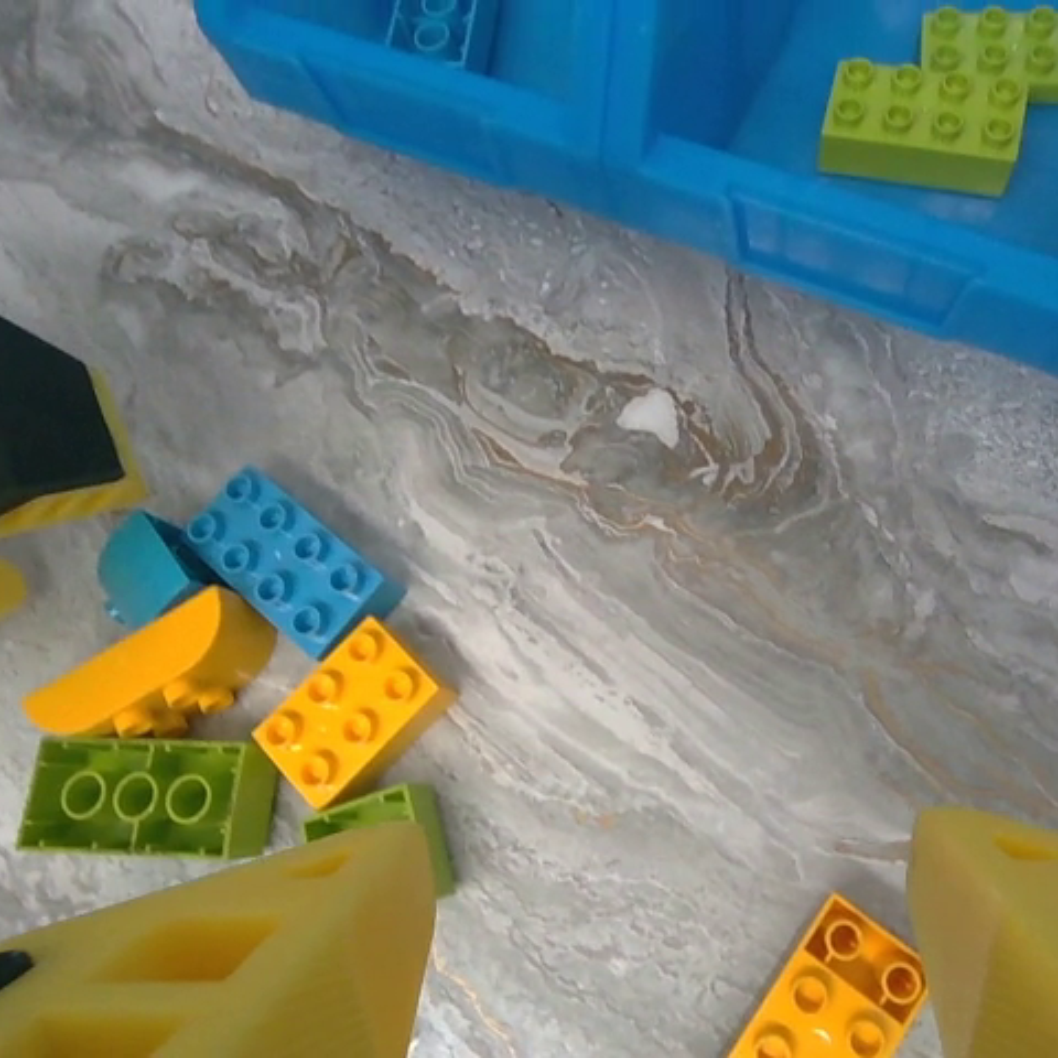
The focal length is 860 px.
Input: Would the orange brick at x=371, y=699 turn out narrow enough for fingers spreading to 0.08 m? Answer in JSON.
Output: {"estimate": true}
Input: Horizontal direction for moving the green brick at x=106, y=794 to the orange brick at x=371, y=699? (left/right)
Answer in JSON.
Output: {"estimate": "right"}
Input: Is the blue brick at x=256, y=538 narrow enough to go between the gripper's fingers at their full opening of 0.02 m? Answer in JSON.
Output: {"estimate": false}
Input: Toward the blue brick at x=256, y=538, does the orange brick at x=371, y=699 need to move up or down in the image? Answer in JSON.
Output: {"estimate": "up"}
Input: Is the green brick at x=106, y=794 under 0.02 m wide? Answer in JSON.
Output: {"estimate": false}
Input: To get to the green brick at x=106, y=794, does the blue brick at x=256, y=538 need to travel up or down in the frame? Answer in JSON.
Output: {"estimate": "down"}
